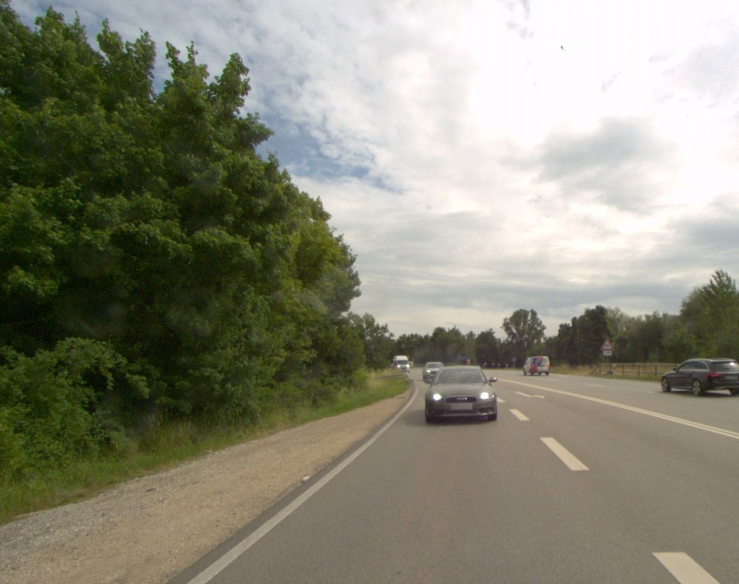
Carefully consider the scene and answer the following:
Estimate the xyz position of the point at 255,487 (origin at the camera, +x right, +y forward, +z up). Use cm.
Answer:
(-163, 744, -290)

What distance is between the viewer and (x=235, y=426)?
14398 mm

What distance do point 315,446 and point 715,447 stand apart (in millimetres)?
8169

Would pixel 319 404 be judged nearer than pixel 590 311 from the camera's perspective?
Yes

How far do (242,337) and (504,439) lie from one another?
773cm

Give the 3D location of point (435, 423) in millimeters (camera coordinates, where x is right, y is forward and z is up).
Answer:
(1719, 12327, -3388)

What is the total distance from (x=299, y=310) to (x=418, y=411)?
22.2 ft

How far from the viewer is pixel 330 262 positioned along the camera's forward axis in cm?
2410

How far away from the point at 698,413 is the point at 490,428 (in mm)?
6445

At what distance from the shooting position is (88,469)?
10.0 m

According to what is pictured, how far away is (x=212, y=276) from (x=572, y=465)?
985cm

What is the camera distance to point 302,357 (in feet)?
72.5

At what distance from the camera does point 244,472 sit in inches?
353

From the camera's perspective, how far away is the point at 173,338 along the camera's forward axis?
13.4 meters

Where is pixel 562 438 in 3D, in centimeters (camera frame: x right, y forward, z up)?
(402, 934, -302)

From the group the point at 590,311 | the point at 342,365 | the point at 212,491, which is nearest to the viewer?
the point at 212,491

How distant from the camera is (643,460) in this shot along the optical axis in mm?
6782

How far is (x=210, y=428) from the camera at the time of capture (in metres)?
13.4

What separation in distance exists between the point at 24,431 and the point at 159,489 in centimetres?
253

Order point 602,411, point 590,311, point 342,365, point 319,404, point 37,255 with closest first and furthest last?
1. point 37,255
2. point 602,411
3. point 319,404
4. point 342,365
5. point 590,311

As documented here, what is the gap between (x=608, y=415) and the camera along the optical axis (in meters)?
12.5

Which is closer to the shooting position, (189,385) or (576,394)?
(189,385)

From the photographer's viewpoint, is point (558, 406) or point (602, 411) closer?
point (602, 411)
